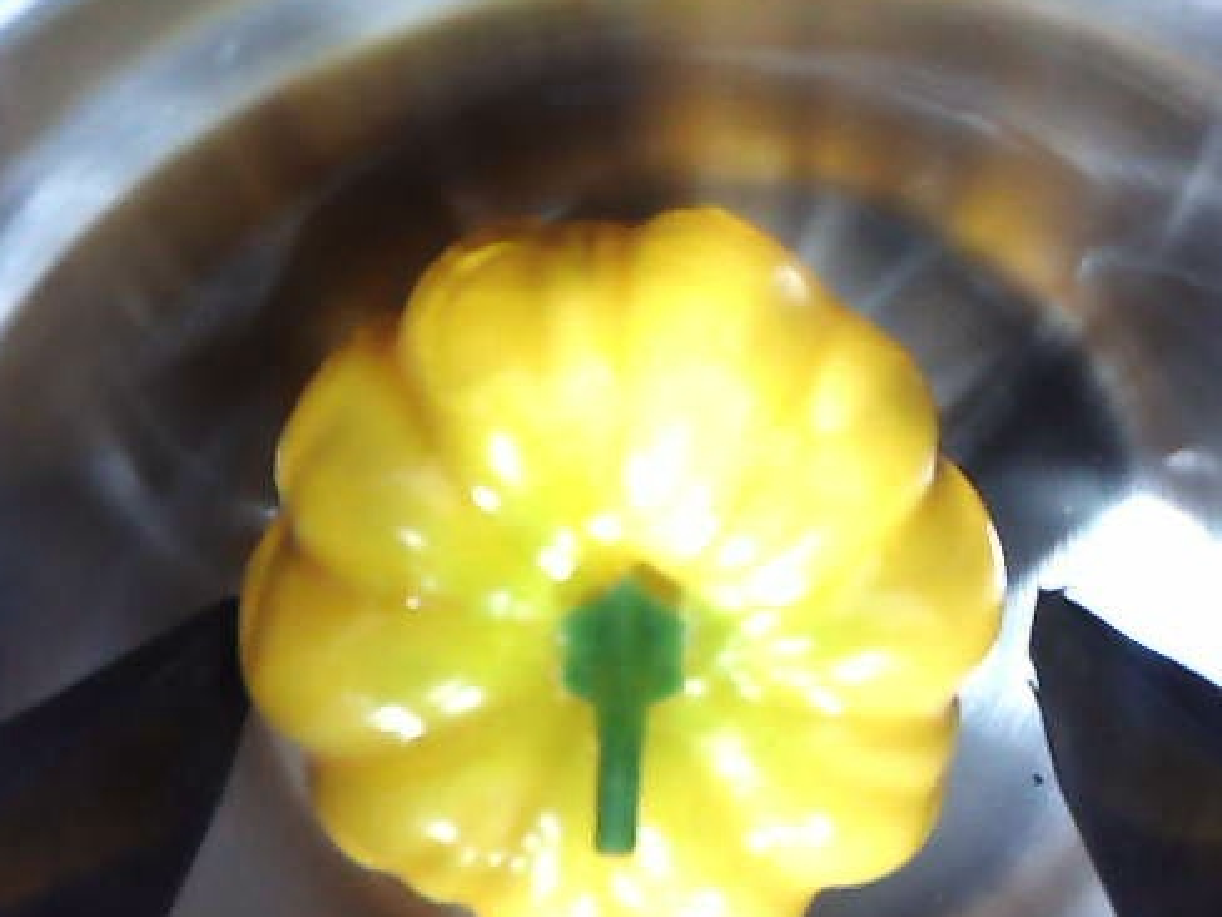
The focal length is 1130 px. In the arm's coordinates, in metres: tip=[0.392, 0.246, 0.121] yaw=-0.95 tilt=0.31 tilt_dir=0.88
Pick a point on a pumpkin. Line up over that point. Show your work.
Pumpkin: pixel (622, 567)
Spot straight below the gripper: (649, 633)
Gap right in the image ≈ -0.002 m
Gap up in the image ≈ 0.013 m
Image right, in the arm's axes = (cos(yaw), sin(yaw)) = (cos(-0.95), sin(-0.95)) = (0.582, -0.813)
Image up, in the arm's axes = (-sin(yaw), cos(yaw)) = (0.813, 0.582)
Move = gap right * image right + gap up * image up = -0.002 * (0.582, -0.813) + 0.013 * (0.813, 0.582) = (0.009, 0.009) m
Goal = tip + move = (0.392, 0.246) + (0.009, 0.009) = (0.401, 0.255) m
Distance to move = sqrt(0.009^2 + 0.009^2) = 0.013 m
Lined up to begin with (within 0.02 m)? 0.013 < 0.02, so yes
